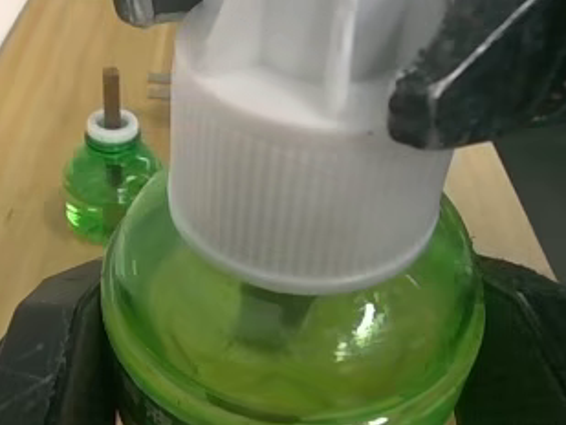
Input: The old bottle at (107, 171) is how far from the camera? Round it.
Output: about 30 centimeters
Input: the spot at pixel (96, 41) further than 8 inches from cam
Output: yes
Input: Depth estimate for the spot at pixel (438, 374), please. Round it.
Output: about 7 centimeters
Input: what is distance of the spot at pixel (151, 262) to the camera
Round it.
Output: about 7 centimeters
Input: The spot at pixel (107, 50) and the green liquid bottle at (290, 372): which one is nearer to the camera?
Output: the green liquid bottle at (290, 372)
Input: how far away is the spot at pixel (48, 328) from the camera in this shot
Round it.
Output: about 7 centimeters
